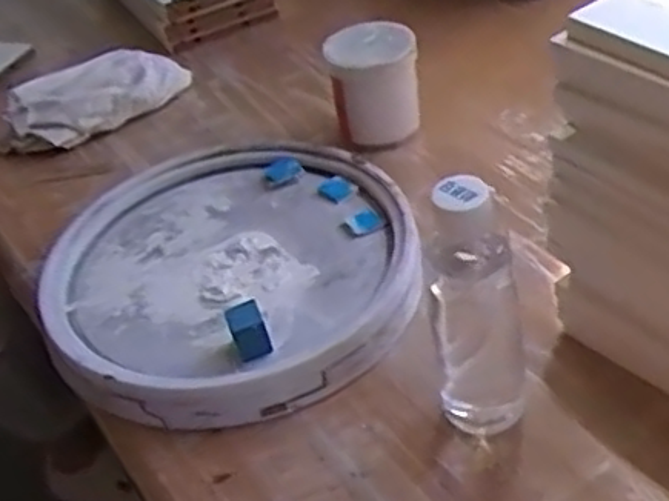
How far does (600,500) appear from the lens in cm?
53.5

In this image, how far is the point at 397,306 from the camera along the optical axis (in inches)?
26.06

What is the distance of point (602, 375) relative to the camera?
0.629 m

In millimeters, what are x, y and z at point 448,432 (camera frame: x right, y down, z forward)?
(75, 120, 590)

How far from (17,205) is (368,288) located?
386 millimetres

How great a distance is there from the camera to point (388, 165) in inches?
33.76

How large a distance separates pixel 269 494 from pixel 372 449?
0.073 metres

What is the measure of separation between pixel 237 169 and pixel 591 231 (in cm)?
35.4

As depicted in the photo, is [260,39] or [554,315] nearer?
[554,315]

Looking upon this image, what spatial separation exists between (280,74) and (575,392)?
0.546 m

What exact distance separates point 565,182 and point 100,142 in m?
0.549

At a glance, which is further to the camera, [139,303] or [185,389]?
[139,303]

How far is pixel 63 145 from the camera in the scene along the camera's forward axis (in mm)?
938

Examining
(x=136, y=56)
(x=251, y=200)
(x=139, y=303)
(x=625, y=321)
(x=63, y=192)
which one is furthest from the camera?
(x=136, y=56)

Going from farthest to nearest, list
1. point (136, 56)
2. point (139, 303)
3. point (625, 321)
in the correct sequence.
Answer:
1. point (136, 56)
2. point (139, 303)
3. point (625, 321)

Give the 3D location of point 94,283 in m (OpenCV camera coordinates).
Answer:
(-0.194, 0.027, 0.733)

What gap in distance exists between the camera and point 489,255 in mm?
498

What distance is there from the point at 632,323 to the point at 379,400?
0.592 ft

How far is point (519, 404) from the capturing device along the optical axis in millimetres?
585

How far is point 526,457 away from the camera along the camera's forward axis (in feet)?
1.855

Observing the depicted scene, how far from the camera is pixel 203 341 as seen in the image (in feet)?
2.176

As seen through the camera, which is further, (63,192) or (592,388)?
(63,192)

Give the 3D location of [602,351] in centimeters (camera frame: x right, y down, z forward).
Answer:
(19.0, 7.2, 63.3)
